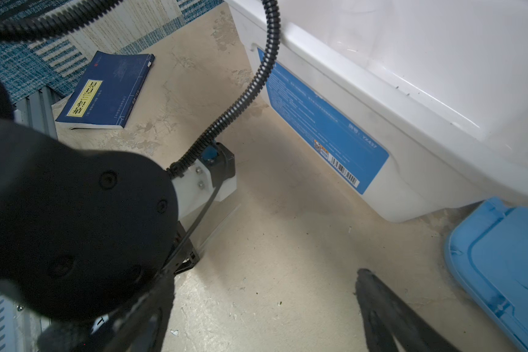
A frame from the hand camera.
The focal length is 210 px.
Prompt: Relative to the blue lid at pixel 503,248, does the gripper go toward or away from it when sliding slightly left in the camera's view? Answer in JSON.
Response: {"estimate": "away from"}

Prompt: To look directly at the white bin at pixel 458,110, should a person sharing the camera's viewpoint turn right or left? Answer in JSON.
Response: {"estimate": "right"}

